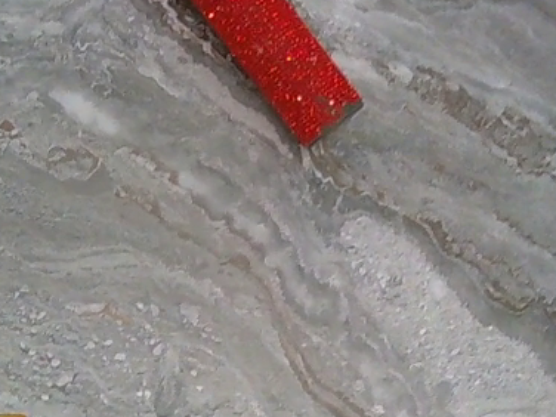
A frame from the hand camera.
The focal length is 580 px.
Query: what's the gap in depth from the surface at (48, 302) to the surface at (317, 147)
Tell me briefly.
Result: Approximately 7.4 centimeters.
Query: What's the z-distance of the surface at (506, 297) from the camera? Tell me briefly.
Result: Looks like 32.9 centimeters.
Query: Tell me the distance between the camera and the surface at (370, 212). Tell me briefly.
Result: It's about 31.3 centimeters away.
Query: the depth at the surface at (534, 373)? Tell me briefly.
Result: About 31.9 centimeters from the camera.
Query: Report the point-to-point distance between the surface at (368, 49) and the surface at (534, 373). Tell me briefly.
Result: Just about 21.3 centimeters.
Query: What's the distance from my viewpoint to the surface at (519, 306)? Tell me briefly.
Result: It's 33.0 centimeters away.
Query: How far back from the lens is the surface at (368, 49)? Tell me briefly.
Result: It's about 35.1 centimeters away.
